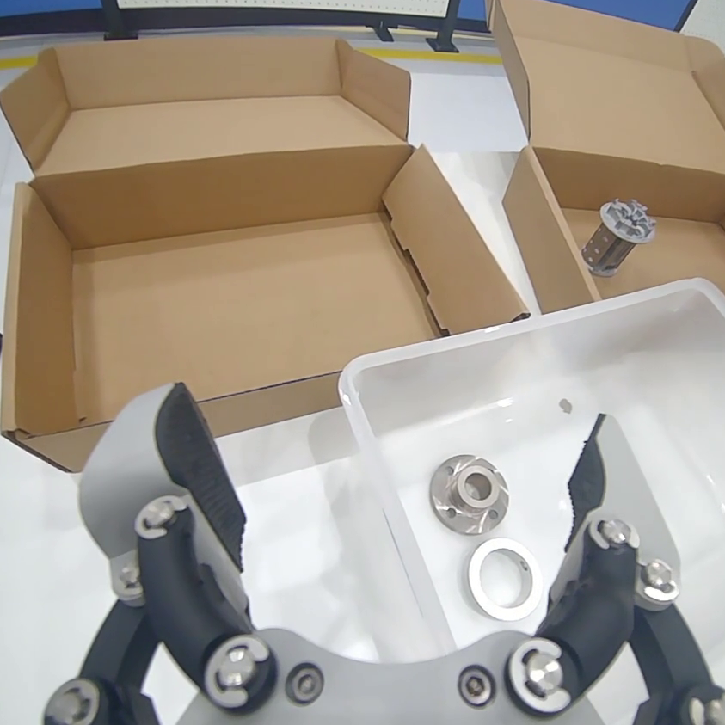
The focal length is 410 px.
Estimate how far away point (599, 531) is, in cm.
8.3
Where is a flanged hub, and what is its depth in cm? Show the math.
Pixel: (467, 494)
Edges: (439, 466), (498, 525)
Apparent size = sqrt((498 - 439)^2 + (525 - 466)^2) = 83 px
Physical size: about 5.8 cm
Distance = focal length * physical size / apparent size = 410 * 5.8 / 83 = 28.7 cm
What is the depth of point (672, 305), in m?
0.313
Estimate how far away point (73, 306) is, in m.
0.328
